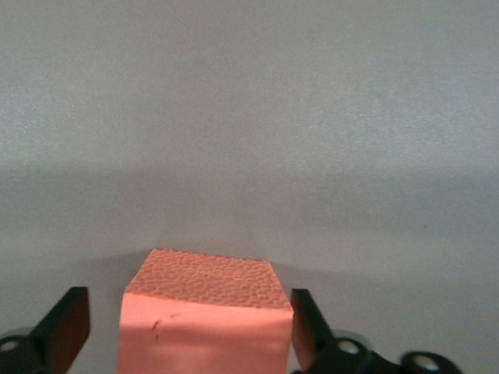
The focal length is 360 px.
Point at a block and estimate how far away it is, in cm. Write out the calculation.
Location: (205, 325)
Opposite edges: (121, 319), (290, 333)
Apparent size = √((290 - 121)² + (333 - 319)²) = 170 px
Real size ≈ 5.6 cm
Distance from the camera = focal length × real size / apparent size = 360 × 5.6 / 170 = 11.9 cm
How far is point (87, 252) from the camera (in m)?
0.175
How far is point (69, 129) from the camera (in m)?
0.172
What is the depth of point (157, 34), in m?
0.169
